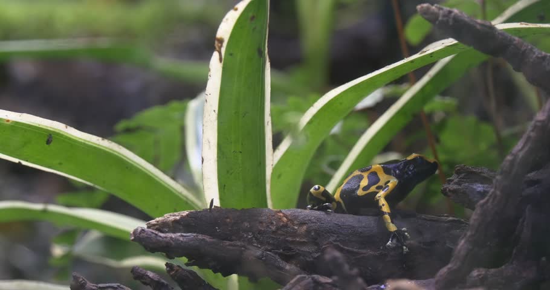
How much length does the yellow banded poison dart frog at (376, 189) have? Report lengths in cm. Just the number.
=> 3.8
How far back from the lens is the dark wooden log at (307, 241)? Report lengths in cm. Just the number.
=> 18.8
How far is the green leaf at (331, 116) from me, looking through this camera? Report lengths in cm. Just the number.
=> 21.0
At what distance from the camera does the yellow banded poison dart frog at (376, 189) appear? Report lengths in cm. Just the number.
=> 20.3
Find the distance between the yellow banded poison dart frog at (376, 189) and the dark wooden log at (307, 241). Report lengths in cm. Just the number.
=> 2.8
